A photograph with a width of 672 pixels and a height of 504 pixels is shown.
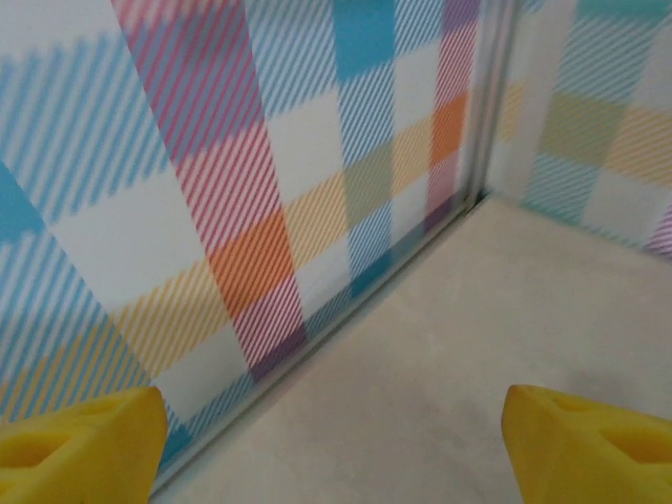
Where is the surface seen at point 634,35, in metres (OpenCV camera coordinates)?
(0.336, -0.241, 0.451)

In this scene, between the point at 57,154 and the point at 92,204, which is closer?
the point at 57,154

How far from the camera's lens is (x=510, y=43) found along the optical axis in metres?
0.536

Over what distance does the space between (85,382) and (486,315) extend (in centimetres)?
40.6

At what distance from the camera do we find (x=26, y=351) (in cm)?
26.5

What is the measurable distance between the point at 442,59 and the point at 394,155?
0.128 m

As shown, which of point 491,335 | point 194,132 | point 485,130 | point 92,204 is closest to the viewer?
point 92,204

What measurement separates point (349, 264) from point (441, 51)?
27.9 cm

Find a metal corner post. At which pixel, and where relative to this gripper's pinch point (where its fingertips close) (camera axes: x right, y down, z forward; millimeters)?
(491,89), offset (226, -265, 482)

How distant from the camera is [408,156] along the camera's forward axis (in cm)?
53.4

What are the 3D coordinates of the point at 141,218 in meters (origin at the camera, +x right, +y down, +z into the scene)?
(-0.131, -0.024, 0.286)

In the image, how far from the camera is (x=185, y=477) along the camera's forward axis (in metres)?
0.384

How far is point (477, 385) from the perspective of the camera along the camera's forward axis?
41.6 cm

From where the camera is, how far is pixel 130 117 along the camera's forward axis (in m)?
0.251

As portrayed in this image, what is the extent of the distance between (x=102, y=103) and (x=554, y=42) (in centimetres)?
52.1

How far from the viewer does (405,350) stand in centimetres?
45.4

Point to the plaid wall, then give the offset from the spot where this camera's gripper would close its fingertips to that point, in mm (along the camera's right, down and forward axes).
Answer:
[211,210], offset (-95, -69, 237)

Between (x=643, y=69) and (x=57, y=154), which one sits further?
(x=643, y=69)

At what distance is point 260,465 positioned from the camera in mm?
375
